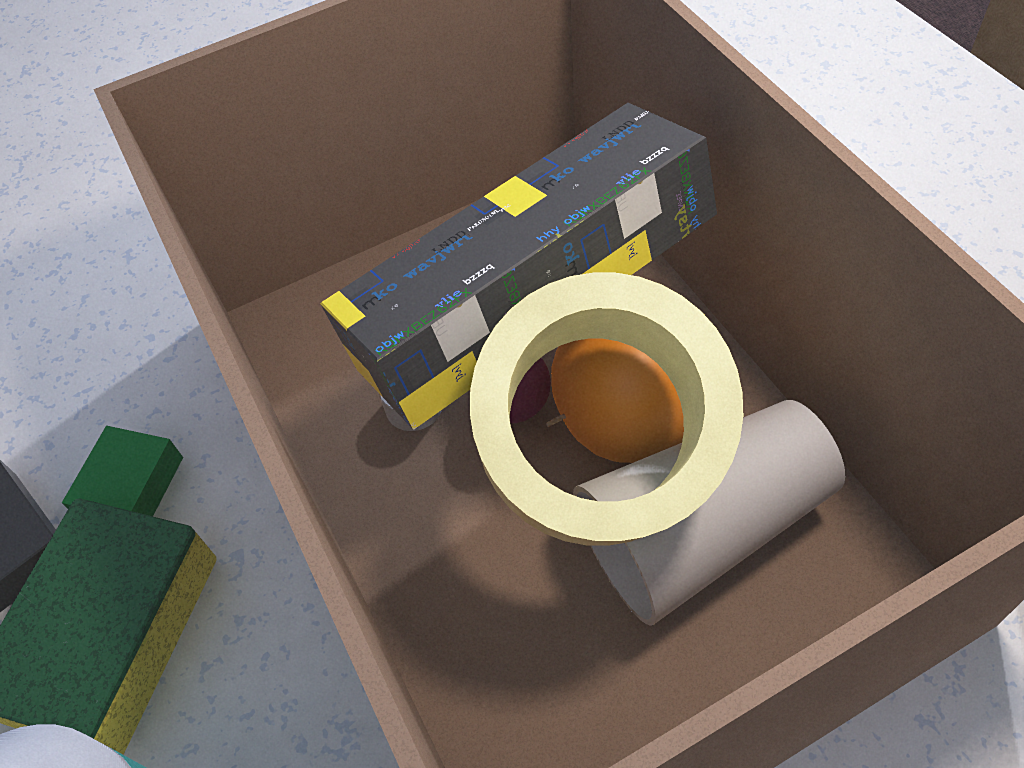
From the viewpoint of this photo, the cup at <732, 520> is 0.416 meters away.
The vector from the sponge at <99, 621> to point <490, 596> has a length of 0.182 meters.
From the lens, the box at <519, 250> is about 0.389 meters away.
In this image, the depth of point <726, 289> is roughly 0.522 meters.
